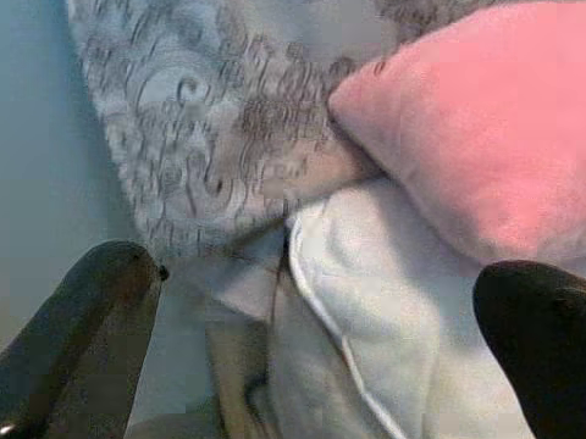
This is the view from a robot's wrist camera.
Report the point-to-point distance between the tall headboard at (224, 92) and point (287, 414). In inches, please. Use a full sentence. The distance of the tall headboard at (224, 92) from point (287, 414) is about 12.3 inches.
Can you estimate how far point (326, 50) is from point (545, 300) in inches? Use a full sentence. A string stretched from point (545, 300) to point (326, 50) would measure 15.8 inches.
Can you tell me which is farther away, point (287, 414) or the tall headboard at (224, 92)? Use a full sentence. Of point (287, 414) and the tall headboard at (224, 92), the one farther from the camera is point (287, 414).
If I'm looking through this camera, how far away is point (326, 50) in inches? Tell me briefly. In camera coordinates, point (326, 50) has a depth of 17.6 inches.
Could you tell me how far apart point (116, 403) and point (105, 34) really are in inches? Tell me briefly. The distance separating point (116, 403) and point (105, 34) is roughly 14.3 inches.
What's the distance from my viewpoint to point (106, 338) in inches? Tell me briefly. Point (106, 338) appears at a camera distance of 2.9 inches.
